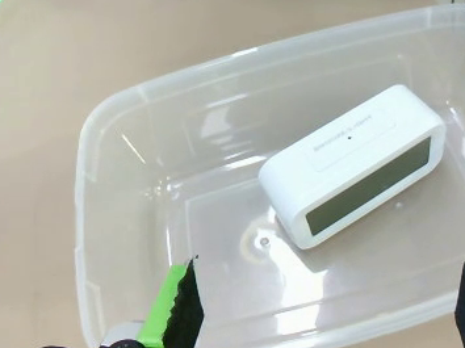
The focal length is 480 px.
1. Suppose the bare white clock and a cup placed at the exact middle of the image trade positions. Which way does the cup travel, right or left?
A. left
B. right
B.
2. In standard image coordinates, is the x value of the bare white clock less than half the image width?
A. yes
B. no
B.
